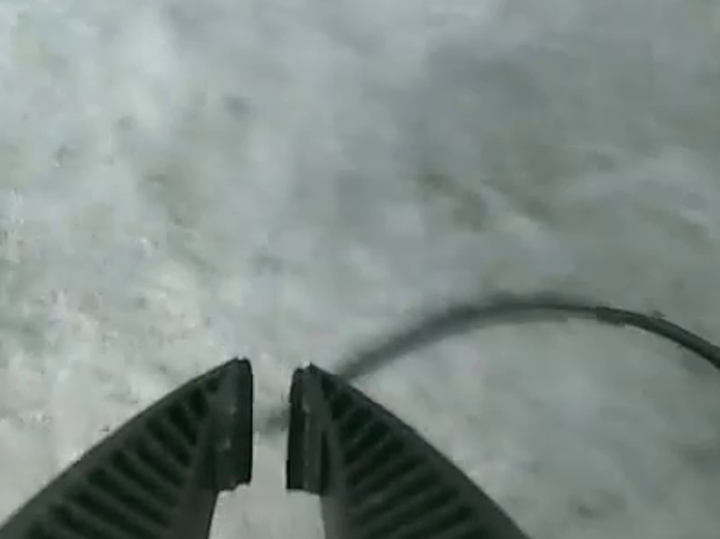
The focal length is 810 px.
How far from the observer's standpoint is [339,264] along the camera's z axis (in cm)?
16.4

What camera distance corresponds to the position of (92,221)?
0.160 m

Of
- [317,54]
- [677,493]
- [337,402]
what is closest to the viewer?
[337,402]

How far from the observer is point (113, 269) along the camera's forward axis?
16.2cm

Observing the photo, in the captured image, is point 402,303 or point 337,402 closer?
point 337,402

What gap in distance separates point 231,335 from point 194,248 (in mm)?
20

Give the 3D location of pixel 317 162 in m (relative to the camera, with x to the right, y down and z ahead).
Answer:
(-0.008, -0.021, 0.160)

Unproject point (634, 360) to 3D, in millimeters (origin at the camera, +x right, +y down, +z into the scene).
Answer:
(57, 19, 170)

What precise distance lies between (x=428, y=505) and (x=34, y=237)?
0.335 feet

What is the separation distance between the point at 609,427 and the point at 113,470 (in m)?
0.111

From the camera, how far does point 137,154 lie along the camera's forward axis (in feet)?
0.517

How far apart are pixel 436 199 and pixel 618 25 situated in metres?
0.048

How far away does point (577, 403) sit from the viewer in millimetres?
171

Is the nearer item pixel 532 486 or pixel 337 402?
pixel 337 402

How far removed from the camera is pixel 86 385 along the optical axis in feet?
0.544

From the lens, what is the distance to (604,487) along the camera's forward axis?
0.574ft

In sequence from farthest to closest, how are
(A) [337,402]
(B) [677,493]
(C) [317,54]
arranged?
(B) [677,493] → (C) [317,54] → (A) [337,402]

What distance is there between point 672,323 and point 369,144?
72 mm

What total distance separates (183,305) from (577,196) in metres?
0.082

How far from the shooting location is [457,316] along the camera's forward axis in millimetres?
166

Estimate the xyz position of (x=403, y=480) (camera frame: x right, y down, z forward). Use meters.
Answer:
(0.006, 0.027, 0.103)

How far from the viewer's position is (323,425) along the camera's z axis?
0.113 meters

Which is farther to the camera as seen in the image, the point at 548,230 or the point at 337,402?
the point at 548,230
